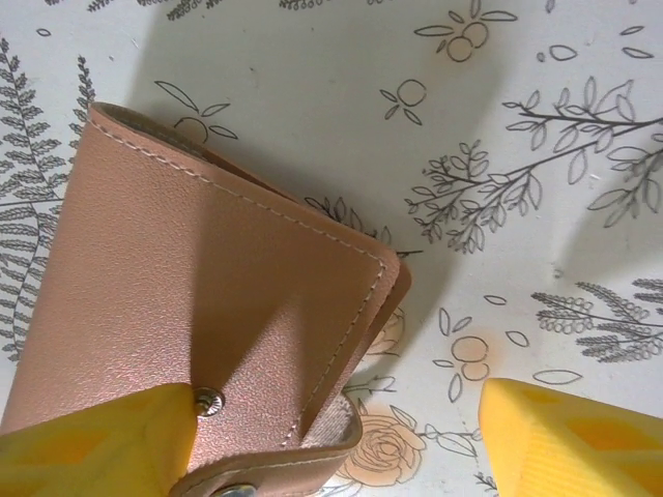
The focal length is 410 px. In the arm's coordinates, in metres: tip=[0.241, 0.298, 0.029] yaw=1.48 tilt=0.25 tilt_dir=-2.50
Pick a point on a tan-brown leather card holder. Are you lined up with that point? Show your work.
Tan-brown leather card holder: pixel (192, 274)
Where the gripper would land: (339, 402)
Offset right in the picture ≈ -0.029 m
Offset up in the picture ≈ 0.032 m
Picture right, in the arm's axes = (cos(yaw), sin(yaw)) = (cos(1.48), sin(1.48)) = (0.091, 0.996)
Picture up, in the arm's axes = (-sin(yaw), cos(yaw)) = (-0.996, 0.091)
Move = offset right × picture right + offset up × picture up = -0.029 × (0.091, 0.996) + 0.032 × (-0.996, 0.091) = (-0.035, -0.026) m
Target = tip + move = (0.241, 0.298) + (-0.035, -0.026) = (0.206, 0.272) m
Distance to move = √((-0.035)² + (-0.026)²) = 0.044 m
Lined up (within 0.02 m)? 0.044 ≥ 0.02, so no
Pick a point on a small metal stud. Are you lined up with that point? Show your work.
Small metal stud: pixel (208, 399)
Where the gripper would land: (339, 402)
Offset right in the picture ≈ -0.028 m
Offset up in the picture ≈ 0.003 m
Picture right, in the arm's axes = (cos(yaw), sin(yaw)) = (cos(1.48), sin(1.48)) = (0.091, 0.996)
Picture up, in the arm's axes = (-sin(yaw), cos(yaw)) = (-0.996, 0.091)
Move = offset right × picture right + offset up × picture up = -0.028 × (0.091, 0.996) + 0.003 × (-0.996, 0.091) = (-0.006, -0.028) m
Target = tip + move = (0.241, 0.298) + (-0.006, -0.028) = (0.235, 0.270) m
Distance to move = √((-0.006)² + (-0.028)²) = 0.029 m
Lined up (within 0.02 m)? 0.029 ≥ 0.02, so no
